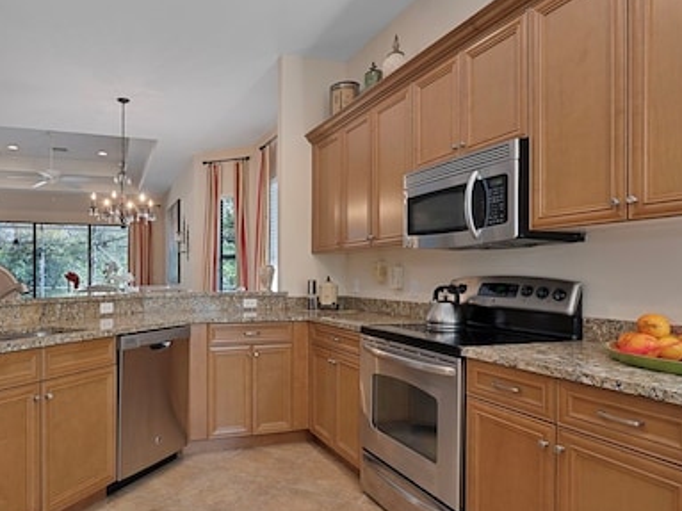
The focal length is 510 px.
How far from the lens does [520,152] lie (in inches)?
87.3

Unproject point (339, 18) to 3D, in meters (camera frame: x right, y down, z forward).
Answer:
(-0.04, -1.52, 3.41)

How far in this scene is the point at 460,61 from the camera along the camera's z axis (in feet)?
8.39

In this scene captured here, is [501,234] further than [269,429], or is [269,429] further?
[269,429]

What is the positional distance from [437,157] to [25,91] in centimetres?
366

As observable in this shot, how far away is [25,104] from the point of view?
4.42 meters

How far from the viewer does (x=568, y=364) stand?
171 centimetres

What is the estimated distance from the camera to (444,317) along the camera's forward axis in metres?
2.62

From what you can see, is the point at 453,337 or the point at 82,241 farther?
the point at 82,241

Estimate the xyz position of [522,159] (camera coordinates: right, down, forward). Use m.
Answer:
(0.70, -0.38, 2.22)

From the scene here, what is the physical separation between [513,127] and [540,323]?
0.84 metres

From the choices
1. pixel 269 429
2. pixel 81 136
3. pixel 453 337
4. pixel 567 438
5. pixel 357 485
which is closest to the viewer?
pixel 567 438

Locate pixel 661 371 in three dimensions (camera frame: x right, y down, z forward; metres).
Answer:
(0.87, 0.33, 1.58)

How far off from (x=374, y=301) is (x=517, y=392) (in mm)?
1889

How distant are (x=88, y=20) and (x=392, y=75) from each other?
1.95 meters

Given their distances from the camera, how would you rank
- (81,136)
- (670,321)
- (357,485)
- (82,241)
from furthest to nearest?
(82,241)
(81,136)
(357,485)
(670,321)

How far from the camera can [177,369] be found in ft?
9.71

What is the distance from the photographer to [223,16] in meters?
3.21

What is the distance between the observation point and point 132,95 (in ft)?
14.5

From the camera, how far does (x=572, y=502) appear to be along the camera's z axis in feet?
5.36

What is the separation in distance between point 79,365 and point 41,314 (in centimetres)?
61

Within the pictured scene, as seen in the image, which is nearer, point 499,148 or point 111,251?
point 499,148

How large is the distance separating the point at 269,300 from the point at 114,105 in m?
2.59
